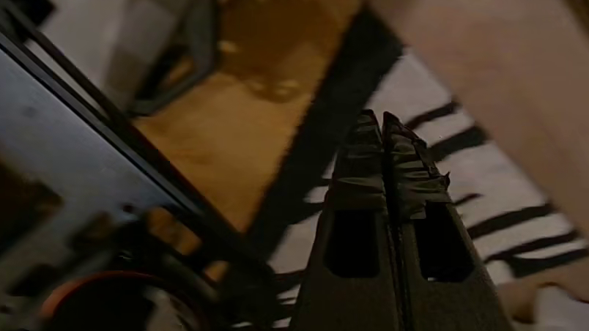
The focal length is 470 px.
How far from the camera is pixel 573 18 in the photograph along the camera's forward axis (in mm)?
537

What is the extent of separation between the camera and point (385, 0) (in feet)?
1.926

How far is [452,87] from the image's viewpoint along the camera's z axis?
64.1cm

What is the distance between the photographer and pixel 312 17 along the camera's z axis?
0.615 meters

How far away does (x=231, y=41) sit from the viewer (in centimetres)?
64.8

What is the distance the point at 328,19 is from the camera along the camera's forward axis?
613 mm

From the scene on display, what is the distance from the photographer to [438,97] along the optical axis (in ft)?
2.138

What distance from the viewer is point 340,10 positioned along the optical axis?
0.605m

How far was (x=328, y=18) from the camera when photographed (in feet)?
2.012
